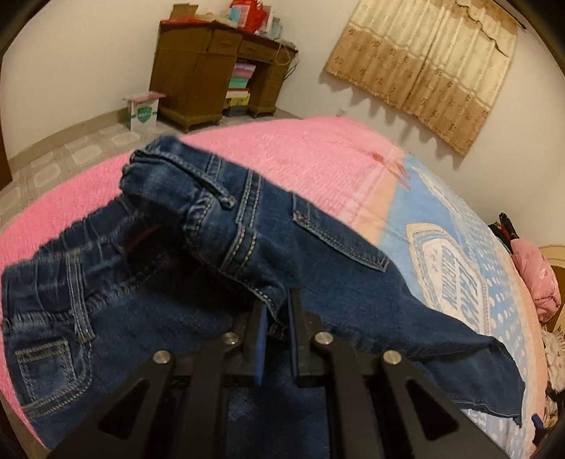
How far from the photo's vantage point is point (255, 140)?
341 mm

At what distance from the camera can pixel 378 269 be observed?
0.166 m

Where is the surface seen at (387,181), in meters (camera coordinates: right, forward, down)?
(0.241, 0.460, -0.112)

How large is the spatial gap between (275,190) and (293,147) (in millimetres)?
237

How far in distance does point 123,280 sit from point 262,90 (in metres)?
2.082

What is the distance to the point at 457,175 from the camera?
1.565 m

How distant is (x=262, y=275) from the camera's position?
0.384 feet

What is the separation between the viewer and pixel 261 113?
6.542ft

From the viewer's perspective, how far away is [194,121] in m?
1.309

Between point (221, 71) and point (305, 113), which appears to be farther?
point (305, 113)

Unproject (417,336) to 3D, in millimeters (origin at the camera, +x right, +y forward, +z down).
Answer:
(122, 153, 94)

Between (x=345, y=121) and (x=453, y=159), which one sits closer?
(x=345, y=121)

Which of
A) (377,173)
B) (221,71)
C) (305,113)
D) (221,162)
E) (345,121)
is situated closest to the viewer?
(221,162)

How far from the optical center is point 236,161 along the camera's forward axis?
0.898 feet

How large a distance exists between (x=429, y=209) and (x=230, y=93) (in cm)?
167.0

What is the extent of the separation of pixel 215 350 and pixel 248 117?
2145 millimetres

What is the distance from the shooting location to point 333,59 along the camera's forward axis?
5.107 ft

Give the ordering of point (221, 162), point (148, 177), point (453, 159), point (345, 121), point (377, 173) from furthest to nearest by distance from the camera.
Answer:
point (453, 159) → point (345, 121) → point (377, 173) → point (221, 162) → point (148, 177)

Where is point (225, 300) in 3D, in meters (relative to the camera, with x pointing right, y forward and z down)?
(-0.039, 0.141, 0.048)

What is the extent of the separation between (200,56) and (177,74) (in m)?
0.240

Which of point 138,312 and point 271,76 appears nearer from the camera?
point 138,312

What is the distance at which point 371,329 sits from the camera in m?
0.143

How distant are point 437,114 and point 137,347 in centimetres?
219.6
